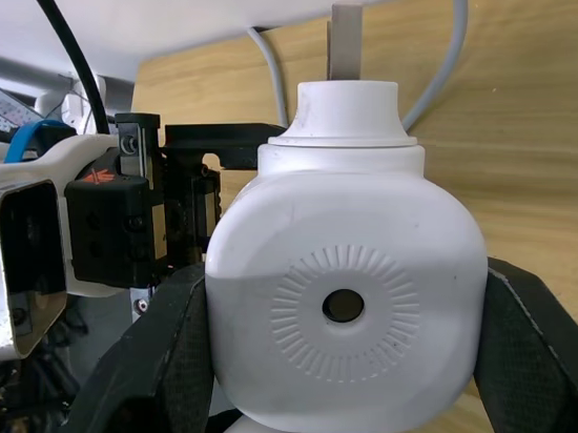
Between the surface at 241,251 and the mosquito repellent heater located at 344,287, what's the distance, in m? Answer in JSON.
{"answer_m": 0.021}

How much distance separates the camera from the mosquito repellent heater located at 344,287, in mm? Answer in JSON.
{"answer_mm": 79}

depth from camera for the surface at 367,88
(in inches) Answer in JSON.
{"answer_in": 3.1}

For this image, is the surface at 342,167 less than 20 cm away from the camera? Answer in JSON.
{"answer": true}

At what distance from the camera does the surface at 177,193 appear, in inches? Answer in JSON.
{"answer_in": 6.2}

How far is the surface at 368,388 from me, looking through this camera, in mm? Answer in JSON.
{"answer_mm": 83}

